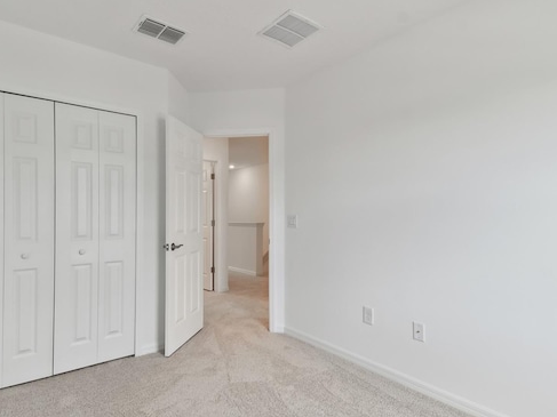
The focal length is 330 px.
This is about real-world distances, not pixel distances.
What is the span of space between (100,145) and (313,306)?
219cm

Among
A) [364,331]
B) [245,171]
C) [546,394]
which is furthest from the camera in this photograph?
[245,171]

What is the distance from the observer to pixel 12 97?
2.01 m

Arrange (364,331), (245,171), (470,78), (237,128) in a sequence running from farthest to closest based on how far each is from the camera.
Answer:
(245,171) → (237,128) → (364,331) → (470,78)

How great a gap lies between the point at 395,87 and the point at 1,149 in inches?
104

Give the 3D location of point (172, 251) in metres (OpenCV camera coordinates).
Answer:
(-0.87, 0.35, 2.55)

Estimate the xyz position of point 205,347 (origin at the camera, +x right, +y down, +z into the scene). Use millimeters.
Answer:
(-629, 1186, 2674)

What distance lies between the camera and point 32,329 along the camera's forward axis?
2025 mm

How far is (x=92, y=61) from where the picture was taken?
2370mm

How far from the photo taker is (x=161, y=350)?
2607 millimetres

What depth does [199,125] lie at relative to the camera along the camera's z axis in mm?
3267

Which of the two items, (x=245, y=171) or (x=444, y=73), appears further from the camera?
(x=245, y=171)

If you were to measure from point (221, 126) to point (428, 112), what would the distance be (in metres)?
1.85

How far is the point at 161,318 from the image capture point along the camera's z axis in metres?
2.65

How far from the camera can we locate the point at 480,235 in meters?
1.92

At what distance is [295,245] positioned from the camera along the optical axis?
10.1 ft

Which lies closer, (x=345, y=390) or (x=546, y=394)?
(x=546, y=394)

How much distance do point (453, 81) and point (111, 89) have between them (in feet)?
7.74

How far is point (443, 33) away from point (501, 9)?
0.98 ft

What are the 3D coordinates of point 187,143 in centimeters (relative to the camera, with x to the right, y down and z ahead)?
(-82, -57, 286)

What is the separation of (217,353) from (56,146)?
1.96 metres

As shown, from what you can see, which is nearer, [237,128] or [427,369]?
[427,369]

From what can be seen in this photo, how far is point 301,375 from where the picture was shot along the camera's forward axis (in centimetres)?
227
